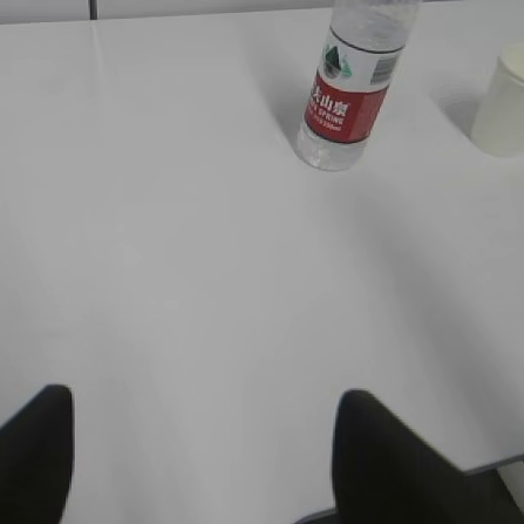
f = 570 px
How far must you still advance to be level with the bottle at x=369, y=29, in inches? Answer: 14.3
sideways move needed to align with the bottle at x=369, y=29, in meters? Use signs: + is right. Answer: +0.122
